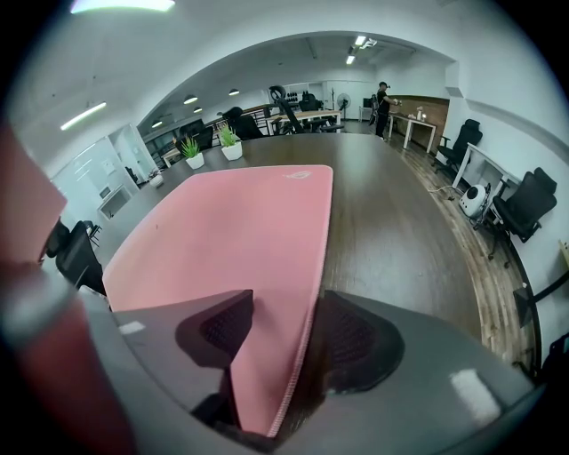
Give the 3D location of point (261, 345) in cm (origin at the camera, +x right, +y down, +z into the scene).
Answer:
(-1.9, 9.4, 8.2)

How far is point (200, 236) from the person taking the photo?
175mm

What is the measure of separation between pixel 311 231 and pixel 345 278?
2.53 inches

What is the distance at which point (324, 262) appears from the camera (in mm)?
128

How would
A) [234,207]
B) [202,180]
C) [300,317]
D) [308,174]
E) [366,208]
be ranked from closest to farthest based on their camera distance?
[300,317] → [366,208] → [234,207] → [308,174] → [202,180]

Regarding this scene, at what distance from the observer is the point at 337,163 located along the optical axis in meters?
0.276

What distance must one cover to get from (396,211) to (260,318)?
0.702 ft

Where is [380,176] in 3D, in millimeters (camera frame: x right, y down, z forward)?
(185, -95, 221)

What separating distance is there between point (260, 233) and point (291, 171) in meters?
0.164

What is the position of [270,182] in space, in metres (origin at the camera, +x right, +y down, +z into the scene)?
(-0.030, -0.080, 0.246)

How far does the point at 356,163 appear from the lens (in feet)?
0.876

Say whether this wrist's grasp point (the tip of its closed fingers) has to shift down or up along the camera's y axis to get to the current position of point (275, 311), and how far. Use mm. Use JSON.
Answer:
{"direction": "down", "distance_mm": 20}

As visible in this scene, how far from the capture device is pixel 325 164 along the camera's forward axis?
0.280m

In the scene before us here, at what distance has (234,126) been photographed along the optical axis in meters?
1.394

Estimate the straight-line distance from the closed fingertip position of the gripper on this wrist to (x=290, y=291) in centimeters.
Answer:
1.3

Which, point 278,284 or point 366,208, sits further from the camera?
point 366,208

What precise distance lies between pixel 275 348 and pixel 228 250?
0.114 meters

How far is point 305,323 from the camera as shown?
97 mm

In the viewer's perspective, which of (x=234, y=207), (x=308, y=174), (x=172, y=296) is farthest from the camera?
(x=308, y=174)

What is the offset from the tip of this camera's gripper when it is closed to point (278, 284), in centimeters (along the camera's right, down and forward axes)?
(0.0, 0.3, 1.0)

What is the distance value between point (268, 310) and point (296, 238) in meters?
0.080

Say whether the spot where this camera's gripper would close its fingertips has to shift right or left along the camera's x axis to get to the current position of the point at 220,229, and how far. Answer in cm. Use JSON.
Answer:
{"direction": "left", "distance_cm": 8.8}

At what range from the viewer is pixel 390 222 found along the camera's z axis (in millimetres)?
146

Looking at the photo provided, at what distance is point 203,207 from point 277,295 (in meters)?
0.213

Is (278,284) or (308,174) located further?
(308,174)

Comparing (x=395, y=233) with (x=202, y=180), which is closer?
(x=395, y=233)

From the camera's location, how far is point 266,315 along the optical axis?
0.332 feet
